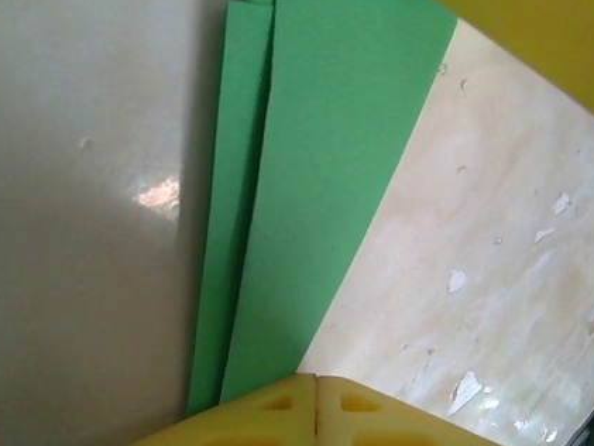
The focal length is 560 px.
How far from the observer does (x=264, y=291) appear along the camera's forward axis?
0.080 meters

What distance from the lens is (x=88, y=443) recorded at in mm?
71

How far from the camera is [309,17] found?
0.221 feet

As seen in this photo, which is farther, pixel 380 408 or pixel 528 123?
pixel 528 123

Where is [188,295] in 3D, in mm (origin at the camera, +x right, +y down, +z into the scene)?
(-14, 9, 73)

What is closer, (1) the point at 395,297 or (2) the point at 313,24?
(2) the point at 313,24

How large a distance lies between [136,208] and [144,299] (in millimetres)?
12

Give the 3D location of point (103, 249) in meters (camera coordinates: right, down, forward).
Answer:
(-0.022, 0.003, 0.063)

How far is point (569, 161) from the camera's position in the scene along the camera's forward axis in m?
0.141

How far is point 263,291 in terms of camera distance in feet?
0.263

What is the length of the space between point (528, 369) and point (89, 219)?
158 millimetres

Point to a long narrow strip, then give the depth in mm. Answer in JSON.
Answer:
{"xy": [320, 141], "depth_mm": 77}

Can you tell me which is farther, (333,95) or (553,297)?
(553,297)

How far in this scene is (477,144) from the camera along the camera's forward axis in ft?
0.354

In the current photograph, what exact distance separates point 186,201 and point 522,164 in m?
0.086

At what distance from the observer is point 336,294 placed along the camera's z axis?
9.5 cm

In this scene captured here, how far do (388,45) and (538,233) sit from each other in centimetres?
8.7

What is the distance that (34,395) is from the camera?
64mm
